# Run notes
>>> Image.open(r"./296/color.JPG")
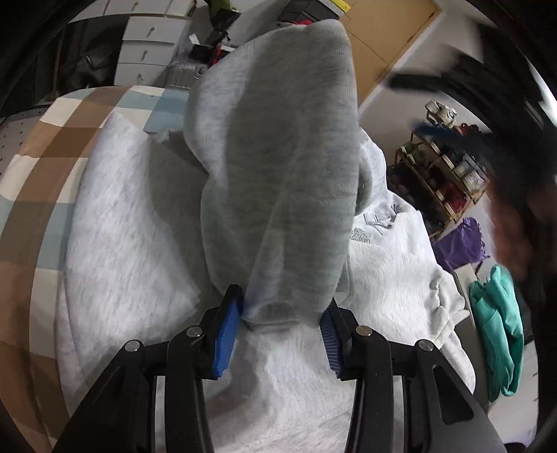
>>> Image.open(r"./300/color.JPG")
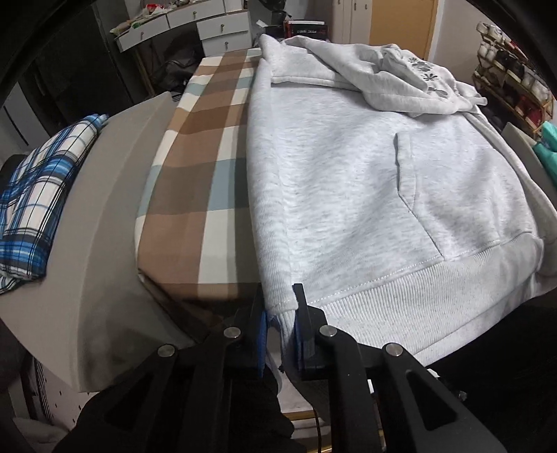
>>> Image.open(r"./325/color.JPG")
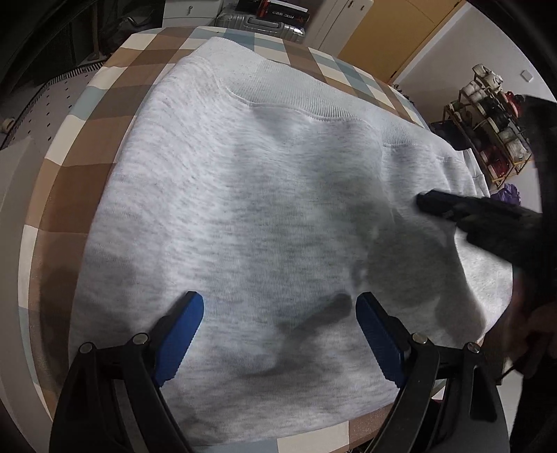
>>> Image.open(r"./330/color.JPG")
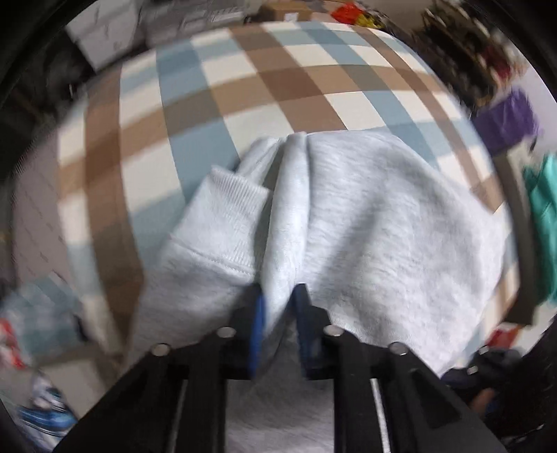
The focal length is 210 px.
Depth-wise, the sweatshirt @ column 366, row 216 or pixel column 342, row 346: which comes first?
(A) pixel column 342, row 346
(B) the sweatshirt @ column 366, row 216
(A) pixel column 342, row 346
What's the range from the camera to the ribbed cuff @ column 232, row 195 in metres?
0.1 metres
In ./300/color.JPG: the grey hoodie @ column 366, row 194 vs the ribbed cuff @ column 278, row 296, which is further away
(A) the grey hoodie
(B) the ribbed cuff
(A) the grey hoodie
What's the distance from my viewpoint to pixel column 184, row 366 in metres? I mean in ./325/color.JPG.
0.1 metres
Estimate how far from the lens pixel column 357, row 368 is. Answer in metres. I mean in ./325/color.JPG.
0.1 metres
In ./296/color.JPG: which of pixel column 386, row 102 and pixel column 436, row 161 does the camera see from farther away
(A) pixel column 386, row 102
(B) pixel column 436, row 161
(A) pixel column 386, row 102
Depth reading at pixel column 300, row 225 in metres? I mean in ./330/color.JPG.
0.1 metres
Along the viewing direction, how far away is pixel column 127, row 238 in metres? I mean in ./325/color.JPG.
0.1 metres
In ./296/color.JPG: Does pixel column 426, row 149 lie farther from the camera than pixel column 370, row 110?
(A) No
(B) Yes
(A) No
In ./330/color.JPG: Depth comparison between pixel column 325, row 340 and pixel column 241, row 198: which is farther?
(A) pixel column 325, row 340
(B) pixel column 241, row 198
(B) pixel column 241, row 198
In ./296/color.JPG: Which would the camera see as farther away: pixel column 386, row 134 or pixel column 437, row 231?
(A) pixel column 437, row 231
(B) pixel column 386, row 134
(B) pixel column 386, row 134
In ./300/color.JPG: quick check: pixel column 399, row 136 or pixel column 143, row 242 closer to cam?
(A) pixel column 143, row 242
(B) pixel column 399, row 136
(A) pixel column 143, row 242
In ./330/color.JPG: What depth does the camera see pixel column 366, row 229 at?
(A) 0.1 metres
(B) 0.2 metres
(A) 0.1 metres
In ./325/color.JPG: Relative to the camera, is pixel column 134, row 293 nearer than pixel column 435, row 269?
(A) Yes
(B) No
(A) Yes
